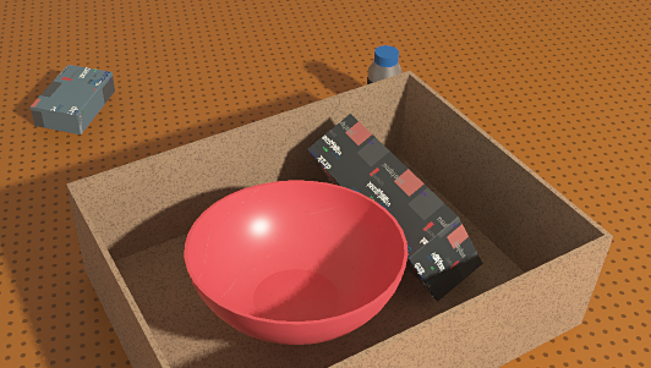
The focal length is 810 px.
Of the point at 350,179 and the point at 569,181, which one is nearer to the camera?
the point at 350,179

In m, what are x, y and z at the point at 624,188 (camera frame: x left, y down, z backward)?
(-0.347, 0.005, -0.961)

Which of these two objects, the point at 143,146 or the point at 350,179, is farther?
the point at 143,146

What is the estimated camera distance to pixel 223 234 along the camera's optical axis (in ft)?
2.540

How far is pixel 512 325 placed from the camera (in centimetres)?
72.7

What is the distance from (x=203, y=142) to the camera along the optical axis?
31.72 inches

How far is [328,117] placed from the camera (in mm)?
883

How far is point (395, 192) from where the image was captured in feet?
2.566

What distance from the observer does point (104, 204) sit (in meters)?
0.785

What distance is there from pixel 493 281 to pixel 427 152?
17.3 centimetres

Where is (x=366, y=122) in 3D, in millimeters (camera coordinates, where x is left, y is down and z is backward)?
(-47, -70, -921)

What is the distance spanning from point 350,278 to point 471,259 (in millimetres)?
123

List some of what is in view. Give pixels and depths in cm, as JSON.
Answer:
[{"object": "box", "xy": [72, 99], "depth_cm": 99.8}, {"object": "bowl", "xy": [295, 261], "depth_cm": 79.5}]

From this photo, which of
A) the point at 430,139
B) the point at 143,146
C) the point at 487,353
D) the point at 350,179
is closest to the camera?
the point at 487,353

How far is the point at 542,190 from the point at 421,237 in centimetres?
13.1

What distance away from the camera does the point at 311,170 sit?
0.920 m

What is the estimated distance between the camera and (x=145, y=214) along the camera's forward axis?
821mm

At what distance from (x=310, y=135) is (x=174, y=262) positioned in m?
0.200
